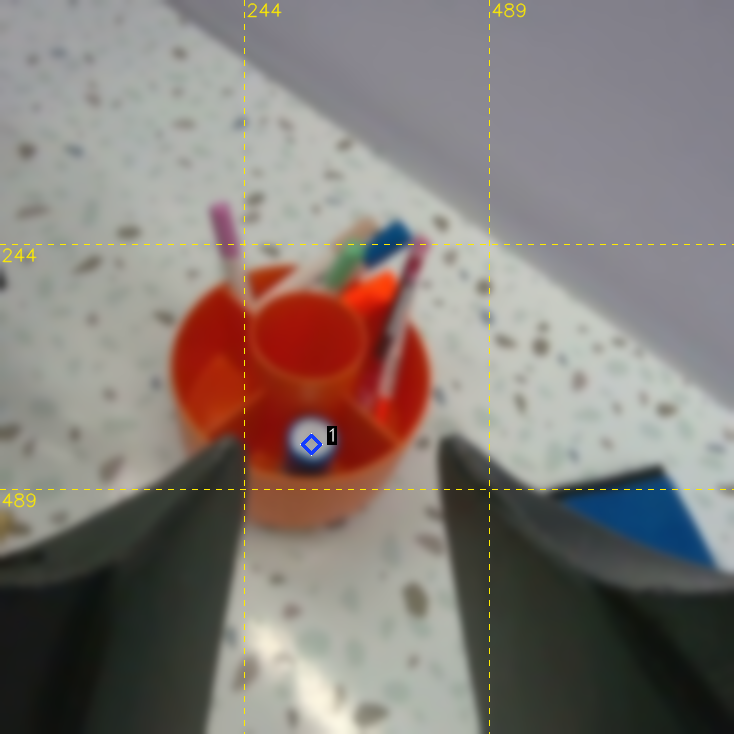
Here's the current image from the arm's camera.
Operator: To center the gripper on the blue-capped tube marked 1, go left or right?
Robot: left
